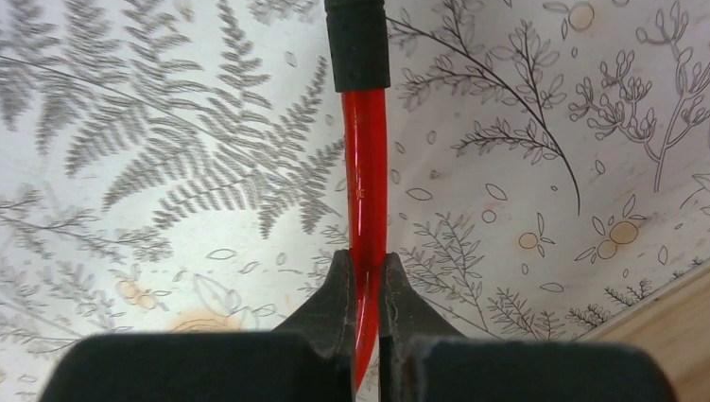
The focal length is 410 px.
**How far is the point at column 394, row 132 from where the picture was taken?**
That's 15.9 cm.

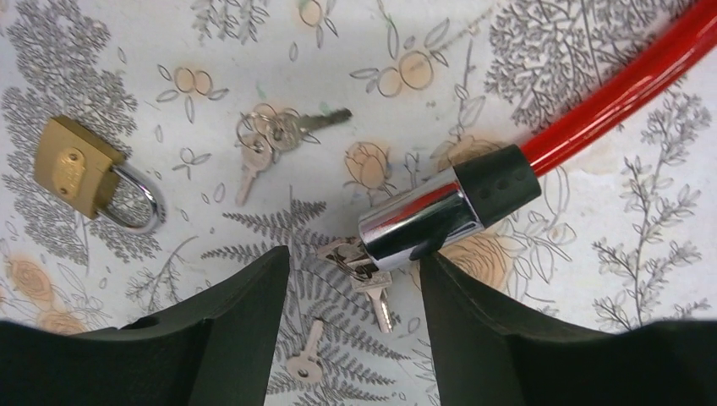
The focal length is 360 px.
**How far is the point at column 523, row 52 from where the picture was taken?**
That's 11.8 cm.

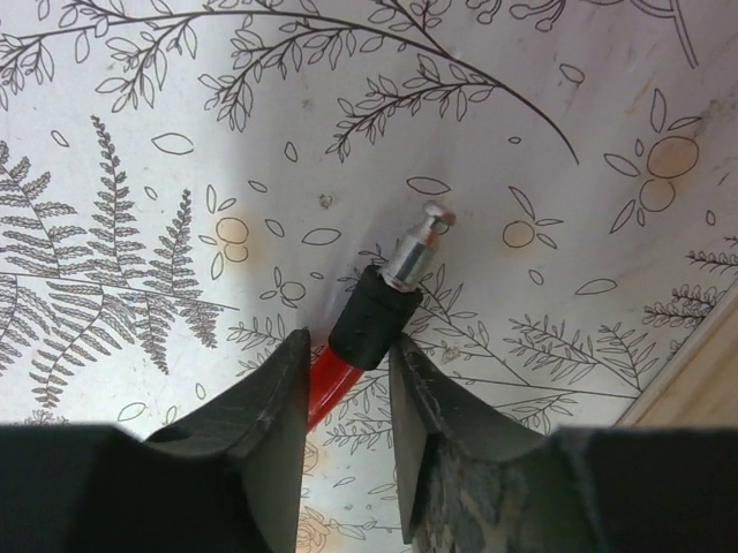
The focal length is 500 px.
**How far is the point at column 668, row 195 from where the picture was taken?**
That's 13.4 cm.

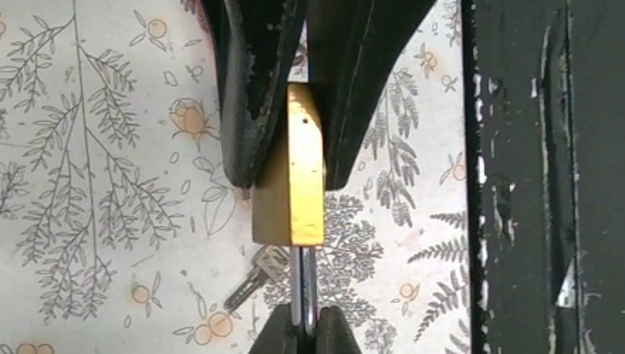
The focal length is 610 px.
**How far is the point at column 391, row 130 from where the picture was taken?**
That's 33.8 cm.

